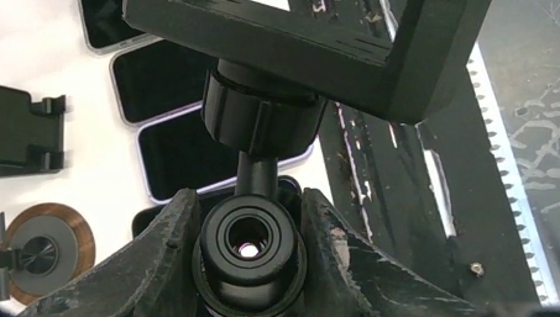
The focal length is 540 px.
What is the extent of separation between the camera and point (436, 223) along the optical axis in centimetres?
43.4

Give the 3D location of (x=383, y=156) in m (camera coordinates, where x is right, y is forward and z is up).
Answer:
(0.086, 0.451, 0.003)

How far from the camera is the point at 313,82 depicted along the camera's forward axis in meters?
0.096

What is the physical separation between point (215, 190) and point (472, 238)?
21.2cm

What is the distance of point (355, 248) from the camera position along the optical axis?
10.1 centimetres

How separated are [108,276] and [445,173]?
1.272 ft

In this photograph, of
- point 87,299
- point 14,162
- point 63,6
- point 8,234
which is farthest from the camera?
point 63,6

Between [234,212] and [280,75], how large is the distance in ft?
0.101

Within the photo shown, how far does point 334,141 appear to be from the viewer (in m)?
0.461

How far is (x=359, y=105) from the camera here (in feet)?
0.303

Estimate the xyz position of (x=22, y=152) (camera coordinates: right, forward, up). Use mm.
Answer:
(-223, 453, 6)

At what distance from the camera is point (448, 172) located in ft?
1.442

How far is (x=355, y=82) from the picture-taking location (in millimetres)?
91

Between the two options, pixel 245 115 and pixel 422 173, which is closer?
pixel 245 115

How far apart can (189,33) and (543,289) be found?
39.7 cm

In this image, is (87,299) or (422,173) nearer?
(87,299)

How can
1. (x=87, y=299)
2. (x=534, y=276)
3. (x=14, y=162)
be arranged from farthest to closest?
(x=14, y=162), (x=534, y=276), (x=87, y=299)

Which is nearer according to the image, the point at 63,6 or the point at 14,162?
the point at 14,162

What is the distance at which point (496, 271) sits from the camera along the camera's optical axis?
0.421 meters

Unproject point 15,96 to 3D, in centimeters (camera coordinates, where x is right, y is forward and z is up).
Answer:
(-23.1, 45.3, 5.4)

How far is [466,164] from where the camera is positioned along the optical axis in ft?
1.438

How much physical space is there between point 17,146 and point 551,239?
442 mm

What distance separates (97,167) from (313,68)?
429mm
